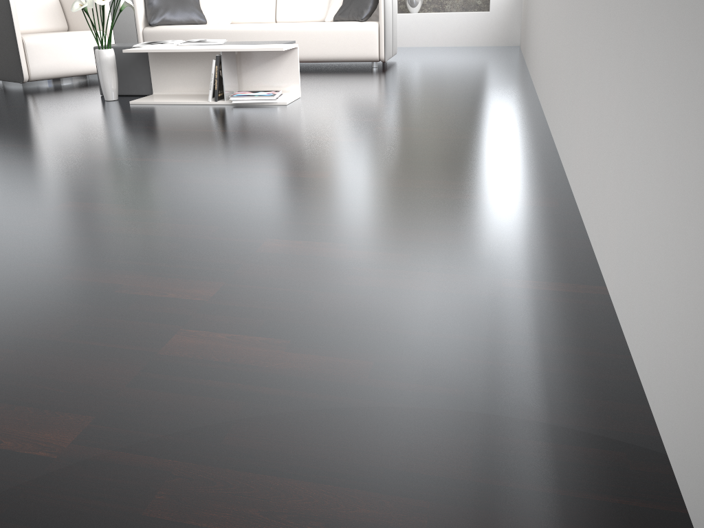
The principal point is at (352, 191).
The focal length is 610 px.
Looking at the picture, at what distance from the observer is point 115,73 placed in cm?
370

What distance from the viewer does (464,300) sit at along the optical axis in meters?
1.16

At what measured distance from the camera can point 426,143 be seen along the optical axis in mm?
2417

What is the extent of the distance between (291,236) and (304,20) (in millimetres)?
4476

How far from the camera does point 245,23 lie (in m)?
5.33

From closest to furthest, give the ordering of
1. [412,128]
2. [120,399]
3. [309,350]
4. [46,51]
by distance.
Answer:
[120,399] < [309,350] < [412,128] < [46,51]

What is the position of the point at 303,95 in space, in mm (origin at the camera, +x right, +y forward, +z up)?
(-298, 3727, 588)

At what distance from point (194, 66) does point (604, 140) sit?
2.95 metres

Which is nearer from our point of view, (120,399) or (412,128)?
(120,399)

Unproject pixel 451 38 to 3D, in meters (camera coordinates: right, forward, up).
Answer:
(1.17, 7.15, 1.81)

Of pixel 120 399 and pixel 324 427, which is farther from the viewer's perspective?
pixel 120 399

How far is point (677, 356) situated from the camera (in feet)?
2.41

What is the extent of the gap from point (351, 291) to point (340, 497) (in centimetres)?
52

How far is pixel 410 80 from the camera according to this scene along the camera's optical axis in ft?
14.2

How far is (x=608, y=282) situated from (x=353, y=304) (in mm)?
498

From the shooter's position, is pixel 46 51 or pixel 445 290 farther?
pixel 46 51

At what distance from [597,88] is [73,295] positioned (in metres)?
1.24

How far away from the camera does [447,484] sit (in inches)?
28.3

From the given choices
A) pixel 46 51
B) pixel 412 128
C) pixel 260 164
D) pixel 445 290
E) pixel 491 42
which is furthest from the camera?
pixel 491 42

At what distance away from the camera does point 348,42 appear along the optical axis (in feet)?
16.6

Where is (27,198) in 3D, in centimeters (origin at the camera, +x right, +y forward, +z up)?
(-99, 185, -2)

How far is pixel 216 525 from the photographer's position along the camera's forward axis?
67 cm

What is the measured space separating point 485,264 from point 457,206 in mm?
384
